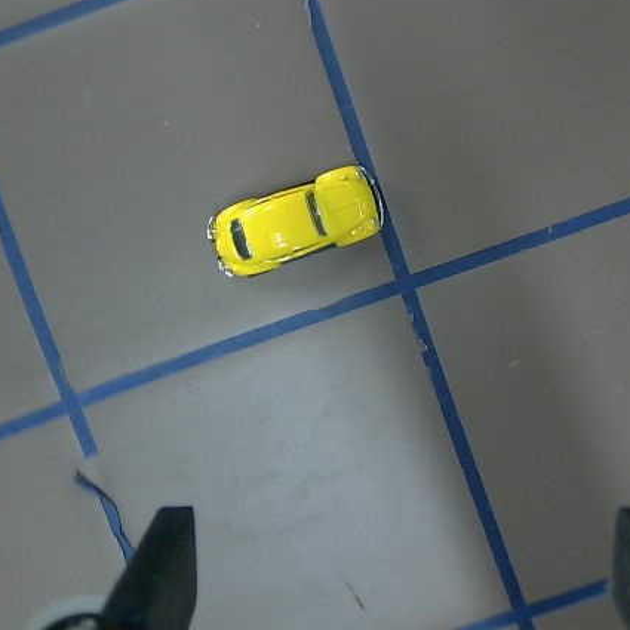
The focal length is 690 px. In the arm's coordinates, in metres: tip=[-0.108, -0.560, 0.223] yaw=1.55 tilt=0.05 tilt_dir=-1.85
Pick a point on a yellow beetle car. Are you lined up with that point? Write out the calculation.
Yellow beetle car: pixel (334, 211)
Going straight down, the gripper lands at: (388, 334)
Offset right in the image ≈ -0.031 m
Offset up in the image ≈ 0.073 m
Image right, in the arm's axes = (cos(yaw), sin(yaw)) = (cos(1.55), sin(1.55)) = (0.021, 1.000)
Image up, in the arm's axes = (-sin(yaw), cos(yaw)) = (-1.000, 0.021)
Move = offset right * image right + offset up * image up = -0.031 * (0.021, 1.000) + 0.073 * (-1.000, 0.021) = (-0.074, -0.029) m
New position = tip + move = (-0.108, -0.560) + (-0.074, -0.029) = (-0.182, -0.589) m
Length of the move = sqrt((-0.074)^2 + (-0.029)^2) = 0.079 m
Lined up (within 0.02 m)? 0.079 >= 0.02, so no
